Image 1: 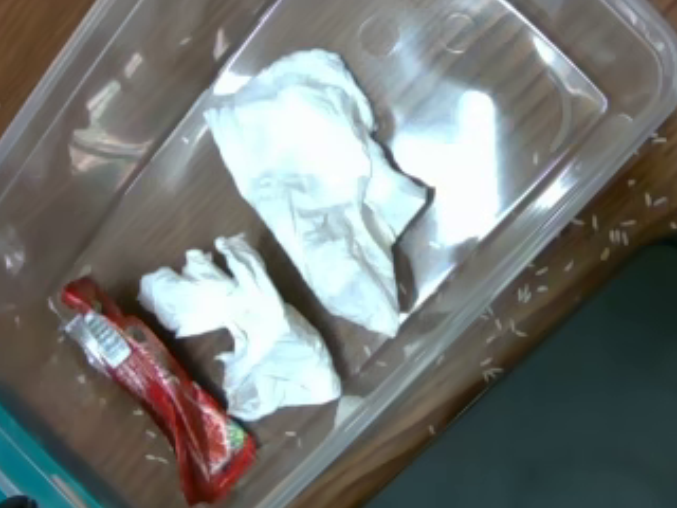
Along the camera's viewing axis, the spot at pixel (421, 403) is 35.5 centimeters out.
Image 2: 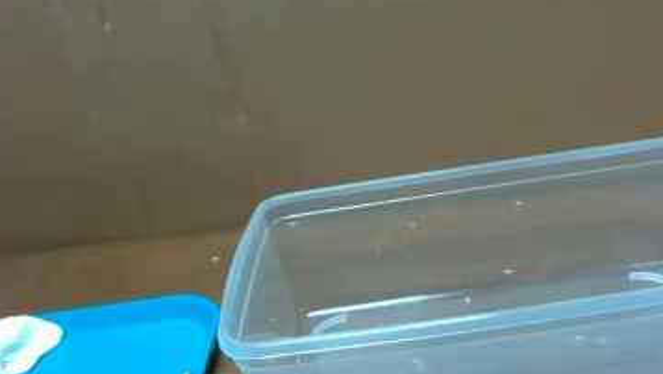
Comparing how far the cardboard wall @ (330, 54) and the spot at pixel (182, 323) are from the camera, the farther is the cardboard wall @ (330, 54).
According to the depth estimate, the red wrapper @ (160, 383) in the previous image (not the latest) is 36.8 centimeters from the camera.
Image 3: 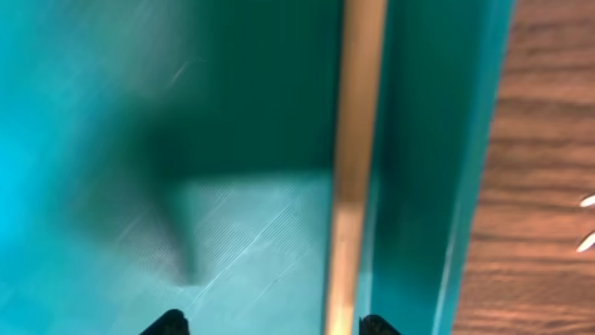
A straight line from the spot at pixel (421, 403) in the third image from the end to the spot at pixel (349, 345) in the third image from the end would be 4.8 centimeters long.
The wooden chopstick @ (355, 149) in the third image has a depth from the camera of 8.9 centimeters.
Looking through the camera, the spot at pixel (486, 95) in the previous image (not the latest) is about 58.1 centimeters away.
